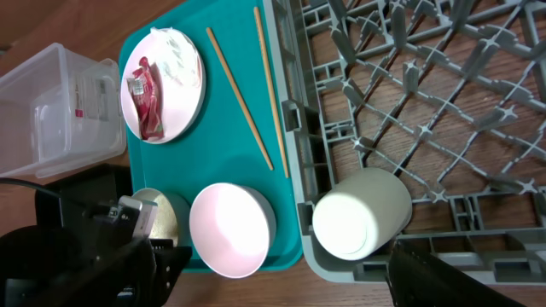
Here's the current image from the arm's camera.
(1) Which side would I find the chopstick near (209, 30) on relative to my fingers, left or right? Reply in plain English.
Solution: Left!
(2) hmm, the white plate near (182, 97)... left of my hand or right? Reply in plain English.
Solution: Should be left.
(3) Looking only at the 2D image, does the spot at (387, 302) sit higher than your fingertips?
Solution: No.
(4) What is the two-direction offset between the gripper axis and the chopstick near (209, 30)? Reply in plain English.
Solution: To center the chopstick near (209, 30) on the tool axis, the gripper moves 97 millimeters to the left and 66 millimeters up.
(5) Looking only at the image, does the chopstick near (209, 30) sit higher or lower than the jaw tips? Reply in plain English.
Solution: The chopstick near (209, 30) is higher in the image.
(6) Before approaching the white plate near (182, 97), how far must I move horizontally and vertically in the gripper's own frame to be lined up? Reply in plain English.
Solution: Move the gripper 143 millimeters to the left and 33 millimeters down.
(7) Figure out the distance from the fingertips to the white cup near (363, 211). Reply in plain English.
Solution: Around 135 millimeters, I'd say.
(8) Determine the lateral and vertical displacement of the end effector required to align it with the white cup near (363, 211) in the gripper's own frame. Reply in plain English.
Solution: The sideways and vertical offset from the gripper's axis to the white cup near (363, 211) is 70 millimeters to the right and 57 millimeters down.
